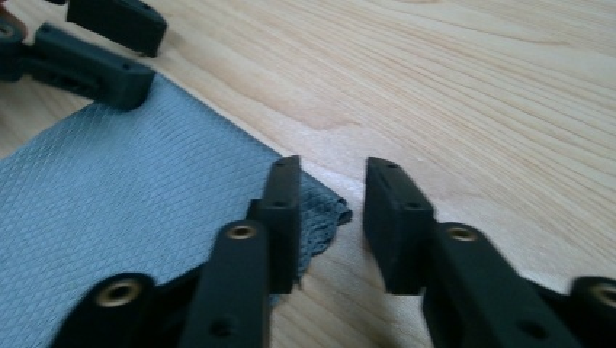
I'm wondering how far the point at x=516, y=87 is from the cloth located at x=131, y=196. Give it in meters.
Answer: ~0.158 meters
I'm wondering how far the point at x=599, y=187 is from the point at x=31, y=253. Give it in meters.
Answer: ~0.189 meters
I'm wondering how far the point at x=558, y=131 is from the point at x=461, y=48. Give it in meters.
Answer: ~0.057 meters
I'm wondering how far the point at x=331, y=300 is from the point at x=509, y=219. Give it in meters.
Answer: ~0.066 meters
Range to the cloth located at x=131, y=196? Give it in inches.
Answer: ~4.1 inches
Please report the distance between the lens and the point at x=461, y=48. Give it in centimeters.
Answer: ~15.0 centimeters
